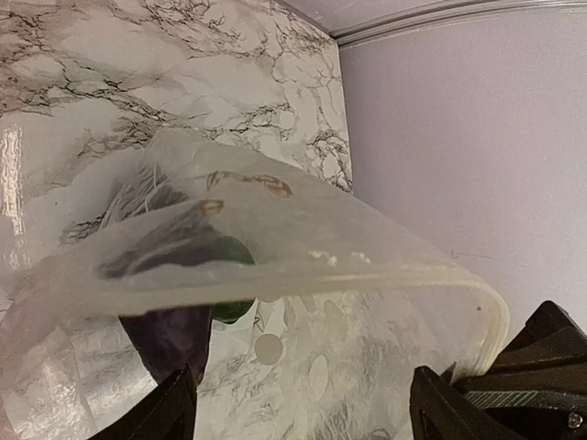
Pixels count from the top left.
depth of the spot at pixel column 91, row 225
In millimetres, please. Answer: I'd estimate 208 millimetres.
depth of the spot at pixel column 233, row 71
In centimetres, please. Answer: 33.0 centimetres, roughly.
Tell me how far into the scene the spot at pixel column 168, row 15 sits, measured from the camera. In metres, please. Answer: It's 0.252 metres away.
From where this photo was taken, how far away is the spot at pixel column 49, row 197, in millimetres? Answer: It's roughly 180 millimetres from the lens.
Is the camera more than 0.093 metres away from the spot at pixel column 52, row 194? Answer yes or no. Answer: yes
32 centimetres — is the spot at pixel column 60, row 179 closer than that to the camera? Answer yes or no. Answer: yes
